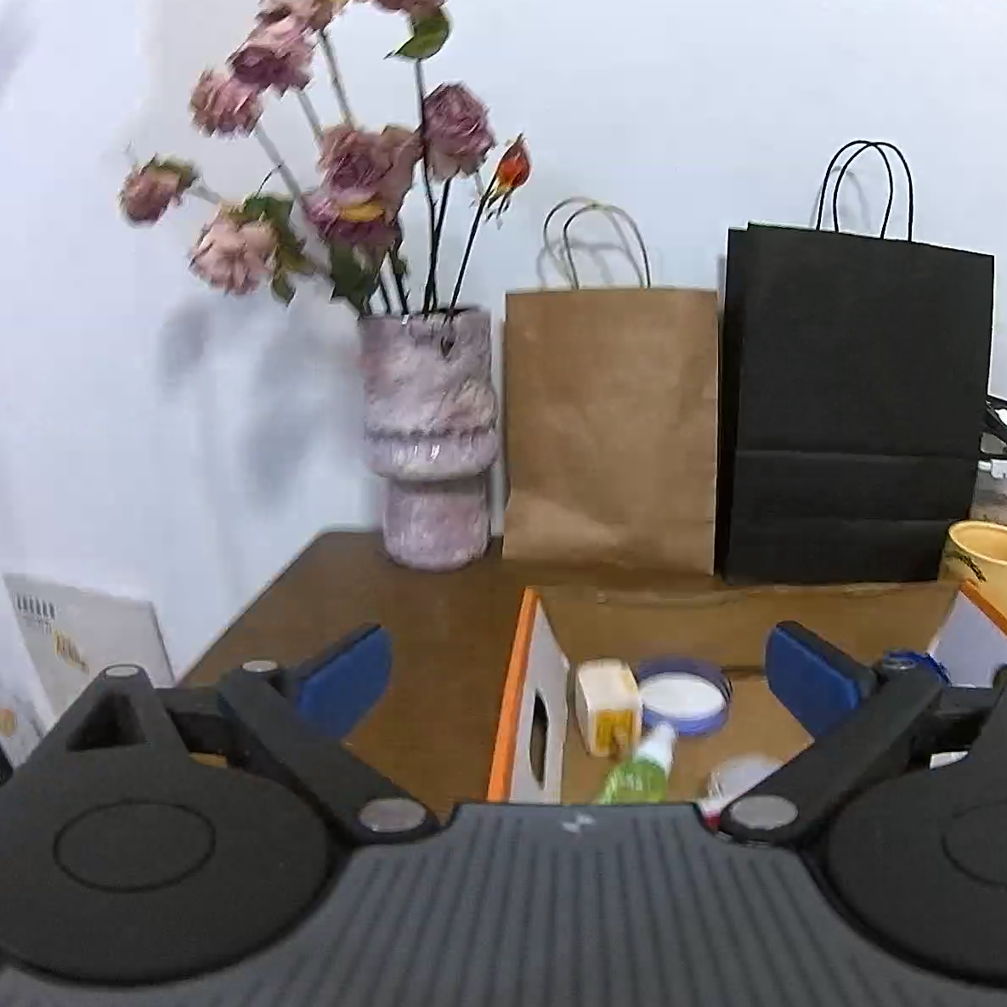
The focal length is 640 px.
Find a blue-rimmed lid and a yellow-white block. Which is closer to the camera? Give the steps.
Blue-rimmed lid: at (682, 692), depth ~ 40.9 cm
Yellow-white block: at (608, 704), depth ~ 35.1 cm
Compare the depths: 35.1 < 40.9
Closer to the camera: yellow-white block
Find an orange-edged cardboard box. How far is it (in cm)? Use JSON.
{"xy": [517, 676], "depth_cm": 32.3}
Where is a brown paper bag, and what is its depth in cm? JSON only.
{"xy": [608, 425], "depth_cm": 59.8}
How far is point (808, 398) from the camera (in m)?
0.539
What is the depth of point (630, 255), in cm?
61.2
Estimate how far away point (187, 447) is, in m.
0.707
